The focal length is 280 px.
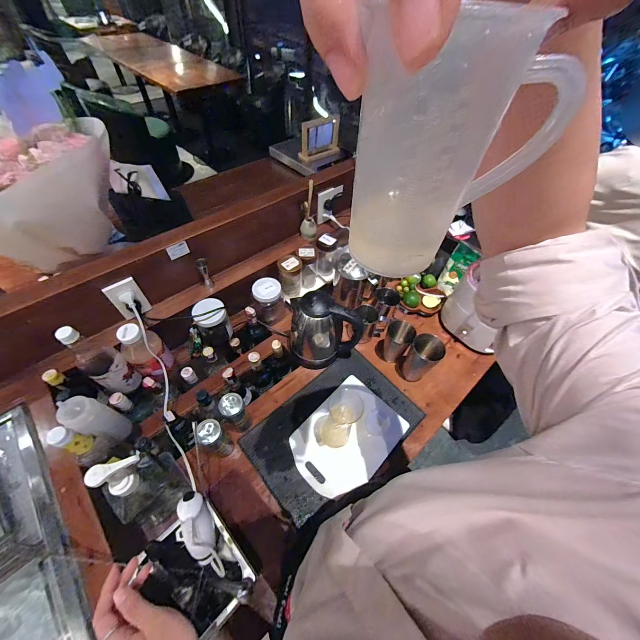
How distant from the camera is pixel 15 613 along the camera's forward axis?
0.489 m

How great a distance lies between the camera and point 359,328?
0.726m

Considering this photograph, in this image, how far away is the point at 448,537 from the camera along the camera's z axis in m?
0.226

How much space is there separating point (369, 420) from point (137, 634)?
0.558m

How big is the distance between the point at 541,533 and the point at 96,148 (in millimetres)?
899

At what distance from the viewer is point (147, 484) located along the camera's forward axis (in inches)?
21.90

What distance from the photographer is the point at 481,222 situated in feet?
0.893

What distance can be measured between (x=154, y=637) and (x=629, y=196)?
106.0cm

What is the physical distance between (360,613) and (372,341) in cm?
71.1

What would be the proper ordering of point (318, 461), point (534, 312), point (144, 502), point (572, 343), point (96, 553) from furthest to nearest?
point (318, 461)
point (144, 502)
point (96, 553)
point (534, 312)
point (572, 343)

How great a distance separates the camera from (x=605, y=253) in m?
0.222

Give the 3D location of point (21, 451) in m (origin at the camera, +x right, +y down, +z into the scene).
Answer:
(-0.591, 0.261, 0.547)

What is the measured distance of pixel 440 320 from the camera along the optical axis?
0.951m

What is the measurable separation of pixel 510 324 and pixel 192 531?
52.6 cm

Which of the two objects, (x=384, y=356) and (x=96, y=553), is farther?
(x=384, y=356)

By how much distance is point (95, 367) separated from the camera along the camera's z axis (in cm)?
63.3

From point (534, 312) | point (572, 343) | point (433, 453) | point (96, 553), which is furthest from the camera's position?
point (433, 453)

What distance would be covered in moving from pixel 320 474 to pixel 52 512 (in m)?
0.511

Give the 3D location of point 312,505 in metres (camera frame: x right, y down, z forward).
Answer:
(-0.017, 0.431, 0.640)

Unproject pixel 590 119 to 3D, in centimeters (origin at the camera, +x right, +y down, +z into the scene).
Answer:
(18.0, -13.4, 18.3)

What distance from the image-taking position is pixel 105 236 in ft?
2.212

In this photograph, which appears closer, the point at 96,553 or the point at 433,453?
the point at 96,553

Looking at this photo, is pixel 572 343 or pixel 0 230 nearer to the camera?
pixel 572 343
